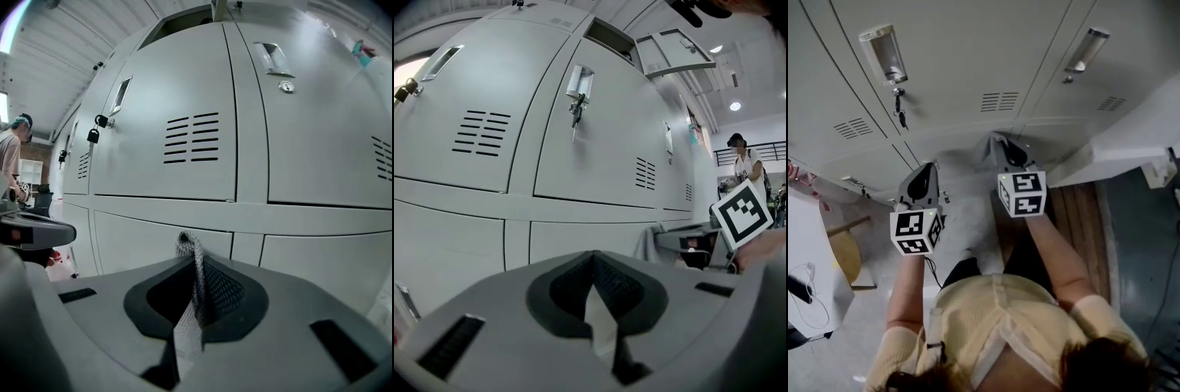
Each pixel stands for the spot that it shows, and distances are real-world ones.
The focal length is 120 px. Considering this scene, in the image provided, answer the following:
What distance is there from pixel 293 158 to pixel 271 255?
0.10m

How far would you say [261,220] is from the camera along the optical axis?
0.343 feet

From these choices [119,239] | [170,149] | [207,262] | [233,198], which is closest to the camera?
[207,262]

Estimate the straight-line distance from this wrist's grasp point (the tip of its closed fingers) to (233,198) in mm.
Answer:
66

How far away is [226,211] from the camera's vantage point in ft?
0.38

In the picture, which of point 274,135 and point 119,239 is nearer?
point 274,135

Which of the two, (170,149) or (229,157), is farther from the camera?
(170,149)

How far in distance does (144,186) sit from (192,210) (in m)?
0.07

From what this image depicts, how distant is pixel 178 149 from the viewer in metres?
0.13

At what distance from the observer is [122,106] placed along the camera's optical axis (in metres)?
0.18

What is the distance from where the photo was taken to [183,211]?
131 mm

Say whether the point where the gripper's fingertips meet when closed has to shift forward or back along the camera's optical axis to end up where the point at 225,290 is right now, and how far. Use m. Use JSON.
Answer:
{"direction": "back", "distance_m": 0.040}

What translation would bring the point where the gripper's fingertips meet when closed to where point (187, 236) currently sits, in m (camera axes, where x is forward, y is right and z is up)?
(0.012, -0.008, 0.012)

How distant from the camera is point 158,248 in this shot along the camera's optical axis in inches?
5.60

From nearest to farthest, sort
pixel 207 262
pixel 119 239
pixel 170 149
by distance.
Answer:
pixel 207 262 → pixel 170 149 → pixel 119 239

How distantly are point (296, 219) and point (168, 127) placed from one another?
186 millimetres

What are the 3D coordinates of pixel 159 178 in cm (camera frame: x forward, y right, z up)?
(14.2, -4.6, 2.2)

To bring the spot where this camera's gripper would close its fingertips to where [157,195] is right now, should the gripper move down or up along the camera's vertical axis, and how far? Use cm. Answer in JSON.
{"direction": "up", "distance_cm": 5.5}

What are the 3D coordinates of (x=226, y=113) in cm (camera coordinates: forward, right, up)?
(11.6, 3.4, 9.7)

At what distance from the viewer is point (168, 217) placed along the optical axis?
0.14 metres

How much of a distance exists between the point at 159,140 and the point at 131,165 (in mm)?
56

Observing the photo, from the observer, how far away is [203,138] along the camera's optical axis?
0.409 ft

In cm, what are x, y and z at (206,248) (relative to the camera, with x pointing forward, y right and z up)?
(12.2, 1.1, -5.8)

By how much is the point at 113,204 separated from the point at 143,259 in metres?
0.10

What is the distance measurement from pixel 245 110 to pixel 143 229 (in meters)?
0.20

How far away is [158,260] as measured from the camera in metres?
0.14
